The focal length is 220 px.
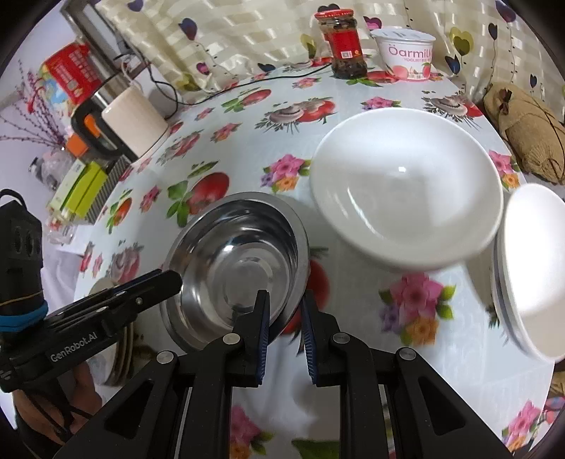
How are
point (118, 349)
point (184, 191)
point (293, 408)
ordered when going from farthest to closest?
point (184, 191) → point (118, 349) → point (293, 408)

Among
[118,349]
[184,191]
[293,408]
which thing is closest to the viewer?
[293,408]

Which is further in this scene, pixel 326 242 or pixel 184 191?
pixel 184 191

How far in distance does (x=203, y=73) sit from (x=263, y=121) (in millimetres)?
367

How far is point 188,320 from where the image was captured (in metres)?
0.151

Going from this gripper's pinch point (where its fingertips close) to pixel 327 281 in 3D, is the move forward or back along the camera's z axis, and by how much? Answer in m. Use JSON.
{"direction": "forward", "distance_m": 0.026}

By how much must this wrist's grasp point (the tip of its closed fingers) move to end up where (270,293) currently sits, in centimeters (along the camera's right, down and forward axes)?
(-1.0, 0.4, 3.1)

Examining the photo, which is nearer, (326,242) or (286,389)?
(286,389)

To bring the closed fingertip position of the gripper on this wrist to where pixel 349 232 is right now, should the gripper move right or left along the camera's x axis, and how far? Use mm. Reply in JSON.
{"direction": "right", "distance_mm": 29}

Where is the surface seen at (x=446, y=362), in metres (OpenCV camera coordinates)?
(0.110, 0.081, 0.096)

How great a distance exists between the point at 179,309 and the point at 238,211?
0.305 ft

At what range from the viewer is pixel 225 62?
0.381 m

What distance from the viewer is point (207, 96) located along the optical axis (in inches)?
19.32

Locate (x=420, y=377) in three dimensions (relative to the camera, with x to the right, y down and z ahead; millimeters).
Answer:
(47, 47, 52)

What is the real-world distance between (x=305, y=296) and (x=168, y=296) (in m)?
0.098

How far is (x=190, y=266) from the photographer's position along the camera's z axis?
0.578ft

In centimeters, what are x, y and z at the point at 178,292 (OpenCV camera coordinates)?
(-7.7, 3.9, 14.6)

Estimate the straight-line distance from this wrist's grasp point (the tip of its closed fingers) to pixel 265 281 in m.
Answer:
0.040

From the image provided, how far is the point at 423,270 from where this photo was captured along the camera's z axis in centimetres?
7.4

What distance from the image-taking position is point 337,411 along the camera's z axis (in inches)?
4.27

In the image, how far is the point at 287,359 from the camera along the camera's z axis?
13.8cm

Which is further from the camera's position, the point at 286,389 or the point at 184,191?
the point at 184,191

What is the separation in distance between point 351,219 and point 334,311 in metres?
0.070

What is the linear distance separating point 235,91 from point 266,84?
0.095m

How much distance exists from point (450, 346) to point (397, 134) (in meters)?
0.148

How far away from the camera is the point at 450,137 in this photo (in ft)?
0.312

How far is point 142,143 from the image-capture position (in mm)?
397
